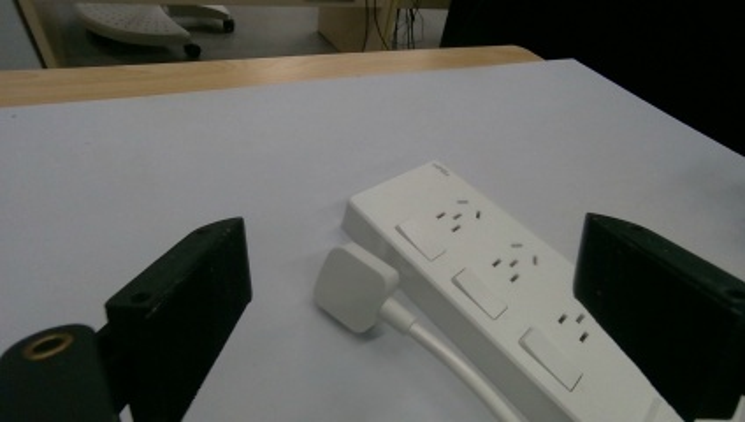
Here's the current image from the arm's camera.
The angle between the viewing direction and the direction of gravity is 47 degrees.
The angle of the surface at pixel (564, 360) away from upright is 89 degrees.
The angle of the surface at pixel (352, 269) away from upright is 28 degrees.
